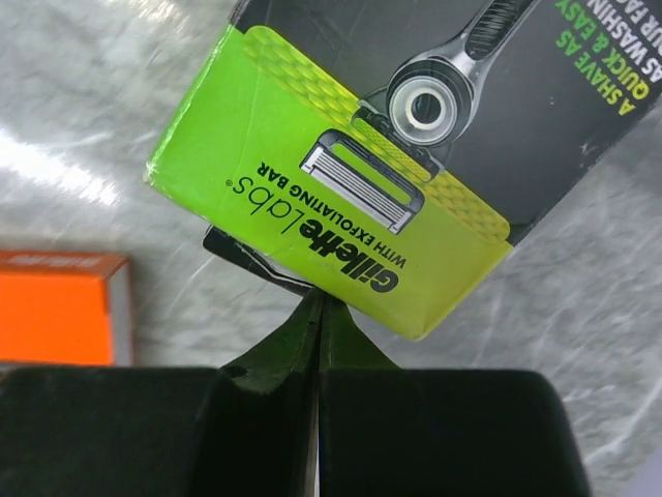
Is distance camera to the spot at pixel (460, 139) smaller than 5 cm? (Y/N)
N
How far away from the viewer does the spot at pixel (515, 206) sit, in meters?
0.113 m
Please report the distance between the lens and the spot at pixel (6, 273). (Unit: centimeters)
13.4 cm
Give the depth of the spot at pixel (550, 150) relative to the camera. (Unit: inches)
4.2 in
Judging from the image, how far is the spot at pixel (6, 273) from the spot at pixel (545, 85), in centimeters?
17.3 cm
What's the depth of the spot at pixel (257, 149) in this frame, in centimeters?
10.3 cm
